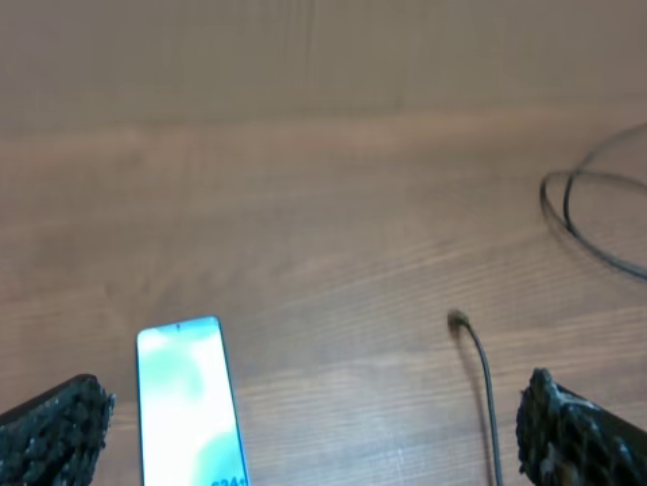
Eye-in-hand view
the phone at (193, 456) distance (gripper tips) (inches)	11
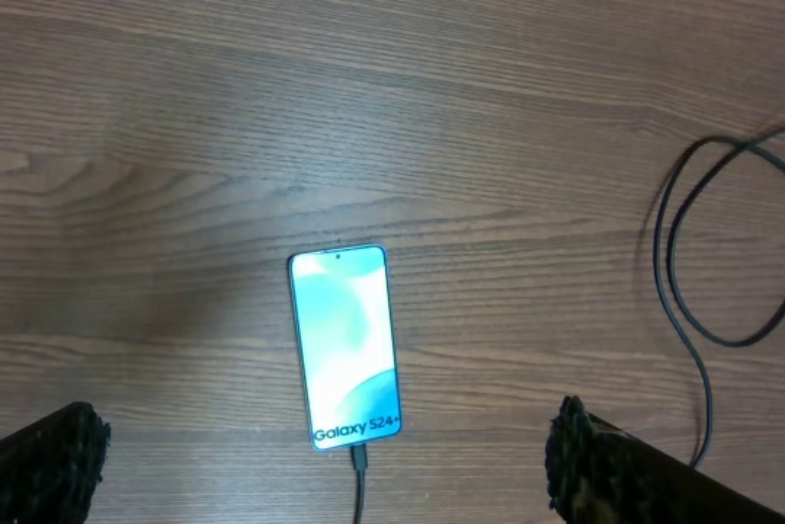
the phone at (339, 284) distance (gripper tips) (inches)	11
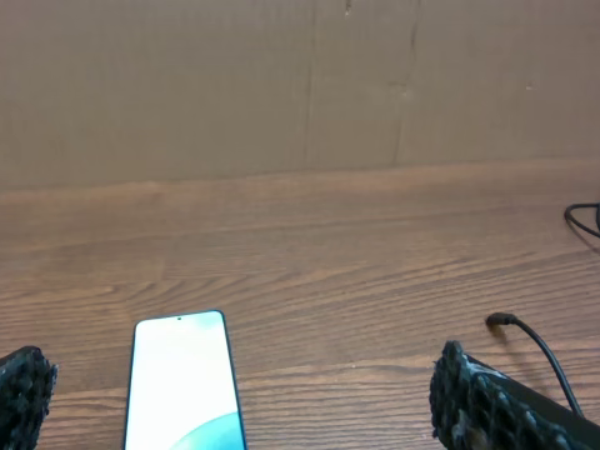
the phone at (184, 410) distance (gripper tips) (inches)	8
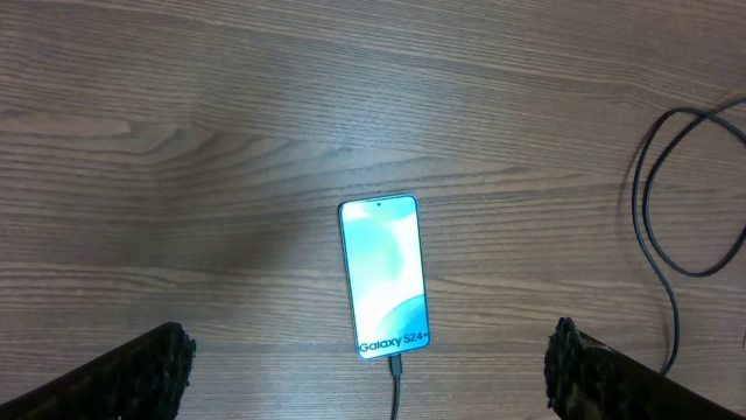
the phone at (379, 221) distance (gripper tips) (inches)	10
